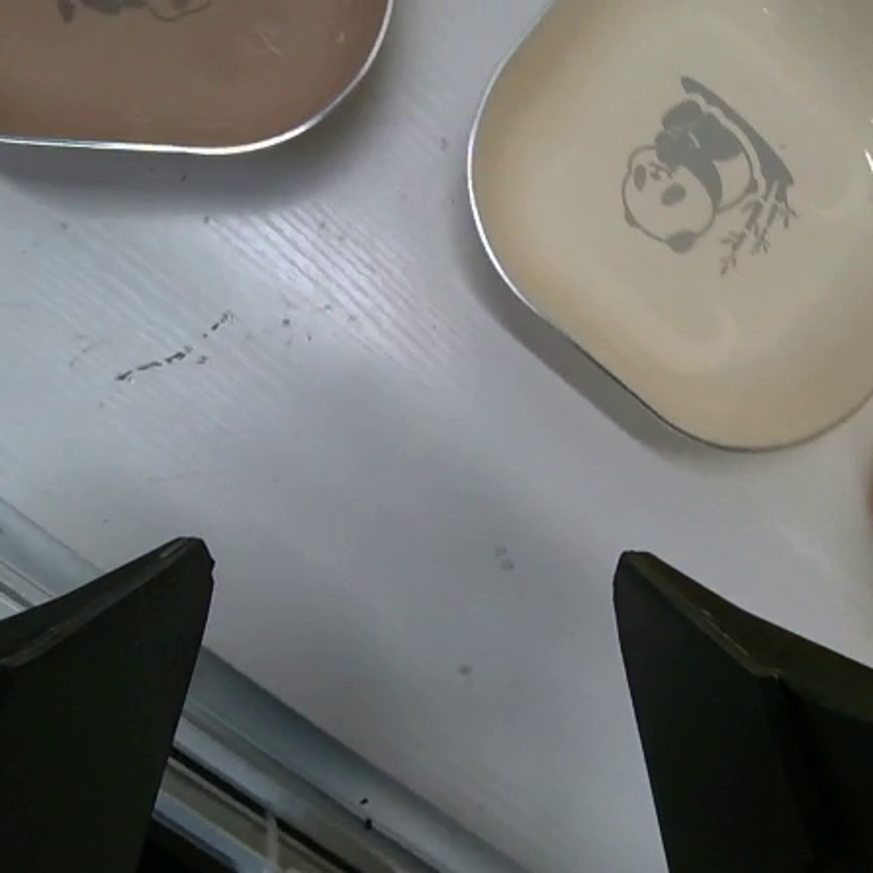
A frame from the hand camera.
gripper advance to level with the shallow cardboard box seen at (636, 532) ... Not visible
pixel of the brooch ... Not in the image
